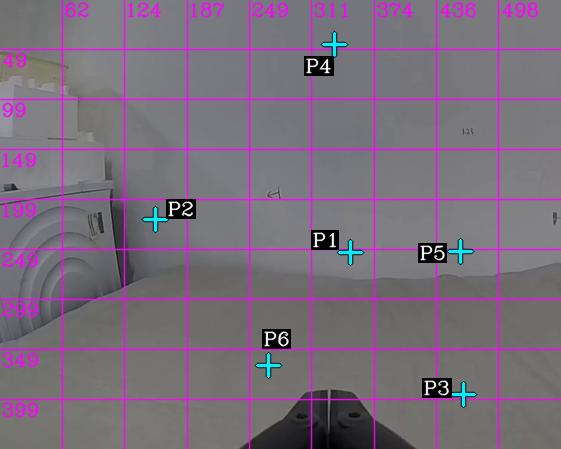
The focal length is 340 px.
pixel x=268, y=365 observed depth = 0.524 m
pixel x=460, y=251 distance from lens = 1.008 m
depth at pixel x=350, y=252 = 1.100 m
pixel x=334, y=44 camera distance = 1.026 m
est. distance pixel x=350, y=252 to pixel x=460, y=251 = 0.371 m
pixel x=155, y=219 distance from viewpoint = 1.269 m
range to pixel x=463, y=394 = 0.380 m
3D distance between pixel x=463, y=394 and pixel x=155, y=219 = 1.181 m
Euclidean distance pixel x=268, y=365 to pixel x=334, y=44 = 0.986 m
